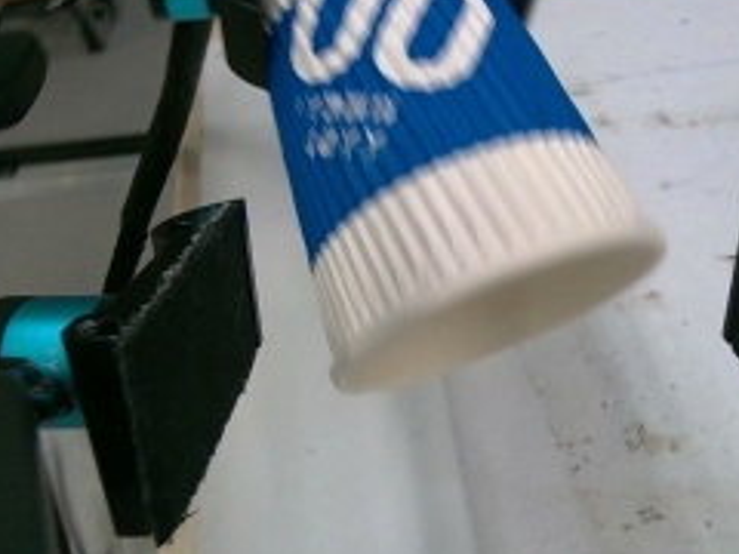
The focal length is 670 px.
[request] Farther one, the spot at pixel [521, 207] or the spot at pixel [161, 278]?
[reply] the spot at pixel [521, 207]
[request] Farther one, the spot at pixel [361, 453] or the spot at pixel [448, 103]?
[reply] the spot at pixel [361, 453]
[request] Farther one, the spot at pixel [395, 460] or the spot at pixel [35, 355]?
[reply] the spot at pixel [395, 460]
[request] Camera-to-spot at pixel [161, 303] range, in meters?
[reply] 0.080 m
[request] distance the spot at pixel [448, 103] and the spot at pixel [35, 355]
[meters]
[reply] 0.074 m
